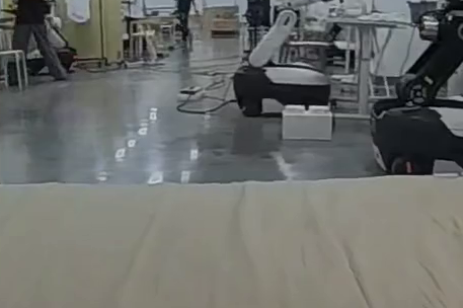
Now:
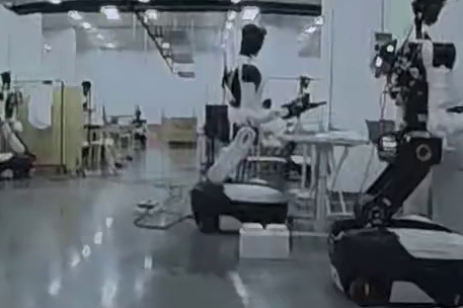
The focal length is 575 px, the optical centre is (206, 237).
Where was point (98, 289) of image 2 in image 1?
[144, 173]
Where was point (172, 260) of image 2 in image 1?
[216, 143]
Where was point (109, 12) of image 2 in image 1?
out of view
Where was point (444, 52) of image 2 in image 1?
out of view
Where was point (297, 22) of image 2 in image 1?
out of view
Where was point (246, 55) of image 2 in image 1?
out of view
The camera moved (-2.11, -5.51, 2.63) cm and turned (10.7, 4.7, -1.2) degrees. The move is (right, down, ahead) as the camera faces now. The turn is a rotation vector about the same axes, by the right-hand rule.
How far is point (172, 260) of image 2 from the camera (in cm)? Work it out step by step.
Same point in image 1: (216, 143)
Lens distortion: small
With the camera's turn undone = (216, 143) rotated by (-10.7, -4.7, 1.2) degrees = (170, 251)
Shift in y = 251 − 260 = -9 px, too small to triangulate
Depth by eye ≈ 358.5 cm
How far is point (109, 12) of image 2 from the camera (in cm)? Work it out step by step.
Same point in image 1: out of view, so can't triangulate
Depth by eye ≈ 748.1 cm
